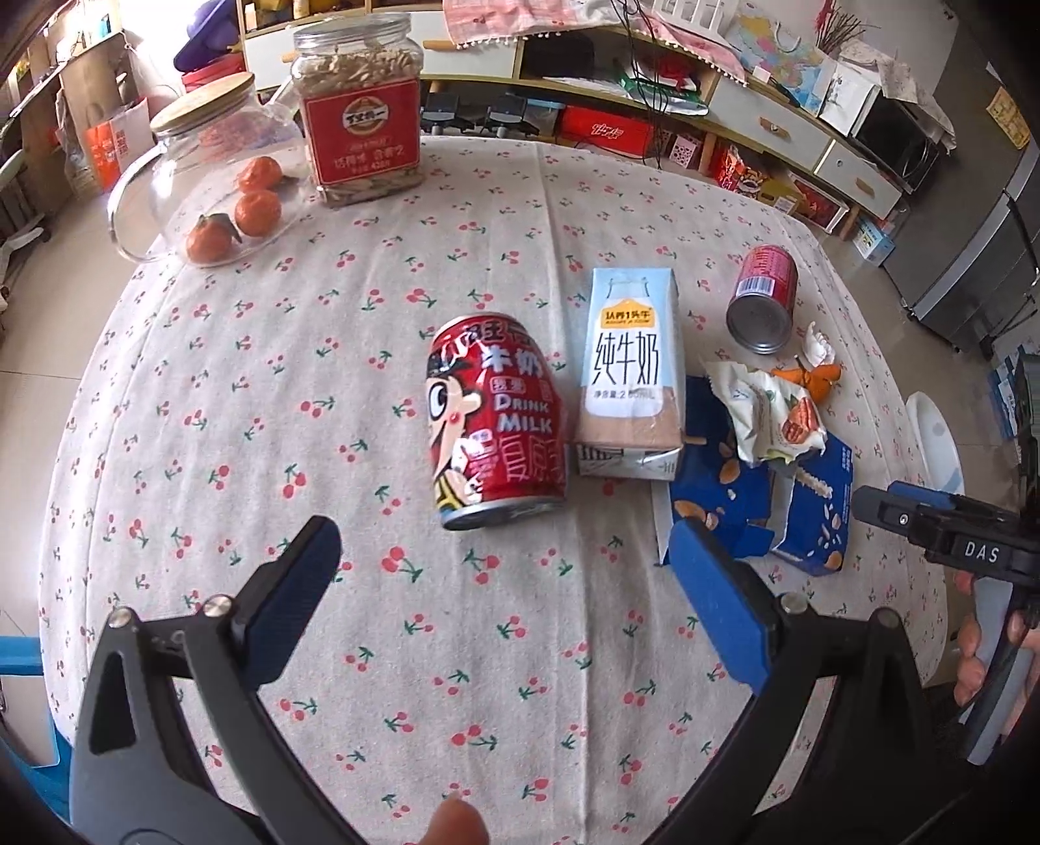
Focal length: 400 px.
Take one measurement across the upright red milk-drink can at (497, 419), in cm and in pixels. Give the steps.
Actual span ~ 5.4 cm
Endpoints: (429, 425), (562, 415)
Span in pixels = sqrt((562 - 429)**2 + (425 - 415)**2) = 133 px
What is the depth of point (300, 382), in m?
0.20
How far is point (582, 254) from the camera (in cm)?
27.0
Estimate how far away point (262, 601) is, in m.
0.07
